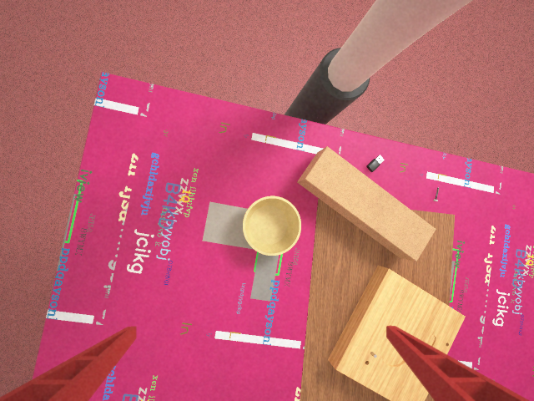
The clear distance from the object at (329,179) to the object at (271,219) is 4.0 centimetres.
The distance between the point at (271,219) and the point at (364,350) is 25.1 centimetres.
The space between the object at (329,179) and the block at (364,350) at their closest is 3.1 centimetres.
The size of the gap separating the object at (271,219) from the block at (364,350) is 15.4 centimetres.
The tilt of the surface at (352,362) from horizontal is 0°.
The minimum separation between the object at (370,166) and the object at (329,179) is 3.0 centimetres.
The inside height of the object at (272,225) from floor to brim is 3.6 centimetres.
